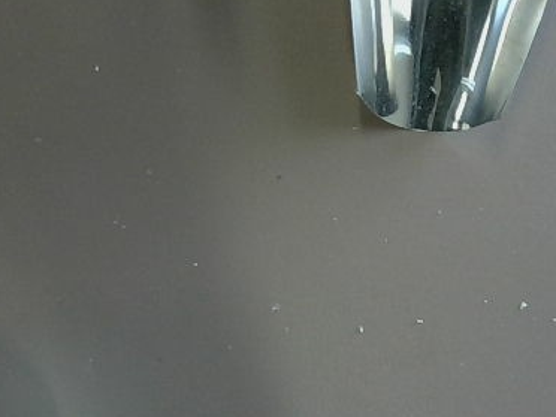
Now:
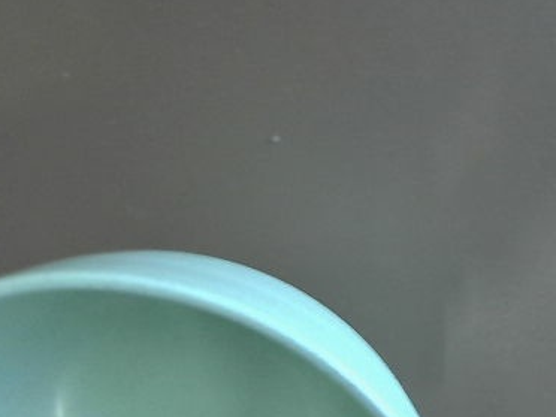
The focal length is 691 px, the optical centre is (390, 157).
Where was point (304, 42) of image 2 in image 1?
out of view
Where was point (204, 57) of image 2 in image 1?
out of view
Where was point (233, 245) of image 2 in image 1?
out of view
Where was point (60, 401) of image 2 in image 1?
out of view
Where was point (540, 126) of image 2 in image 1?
[28, 333]
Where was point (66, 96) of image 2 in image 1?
out of view
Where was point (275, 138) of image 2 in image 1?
out of view
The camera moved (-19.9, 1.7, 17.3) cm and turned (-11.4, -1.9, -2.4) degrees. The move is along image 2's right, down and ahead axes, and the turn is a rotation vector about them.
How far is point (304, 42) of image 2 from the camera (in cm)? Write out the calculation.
Same point in image 1: out of view, so can't triangulate
Depth ≈ 16.0 cm
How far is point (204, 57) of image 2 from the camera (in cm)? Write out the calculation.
Same point in image 1: out of view, so can't triangulate
Depth ≈ 16.0 cm
